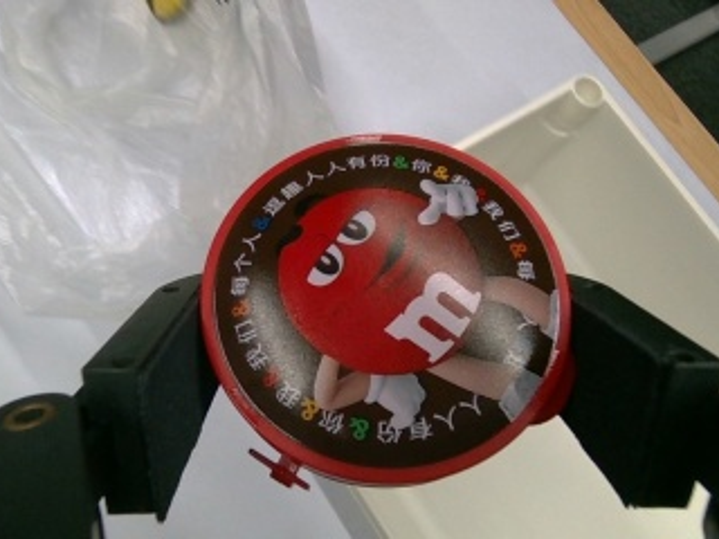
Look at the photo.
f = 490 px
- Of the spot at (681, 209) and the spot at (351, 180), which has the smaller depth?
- The spot at (351, 180).
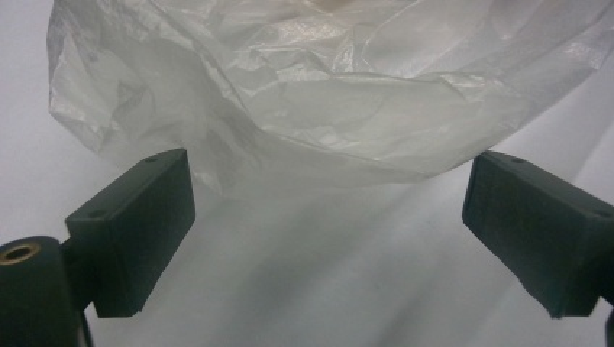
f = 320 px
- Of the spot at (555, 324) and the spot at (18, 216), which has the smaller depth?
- The spot at (555, 324).
